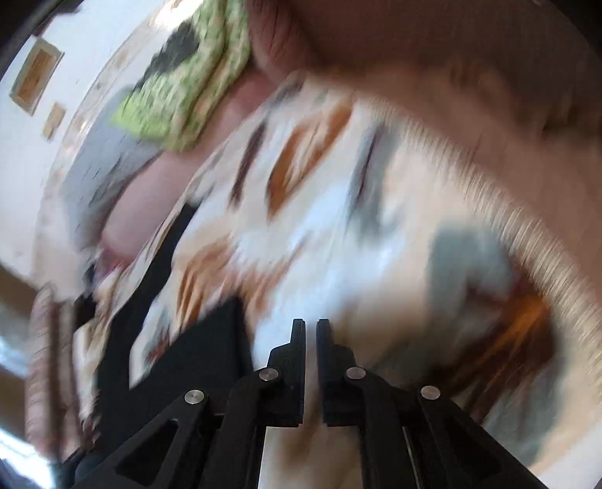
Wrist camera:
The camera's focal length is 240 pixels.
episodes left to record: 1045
[request] From where this photo was taken, how far away is pixel (278, 189)? (Unit: centimetres) Return JSON.
[reply] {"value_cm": 25.6}
[request] How far into the scene is the blanket near (342, 223), counting from the camera? (Unit: centimetres) Return JSON.
[reply] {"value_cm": 16.4}
[request] Compared with the spot near (175, 363), is the green cloth near (187, 87) closer to the camera? Return JSON.
[reply] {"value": false}
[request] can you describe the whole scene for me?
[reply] a black two-fingered gripper is held over a cream blanket with brown, grey and orange leaf-like patterns. a black cloth lies on the blanket, and further back there are a green patterned cloth and some grey and pinkish soft things. the view is tilted and a bit blurry.
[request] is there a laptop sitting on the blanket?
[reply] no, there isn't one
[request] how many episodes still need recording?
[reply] there are 1045 episodes left to record.
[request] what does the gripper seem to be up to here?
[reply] it looks like it's reaching toward the fabric on a couch or bed, maybe to handle the black cloth or the blanket.
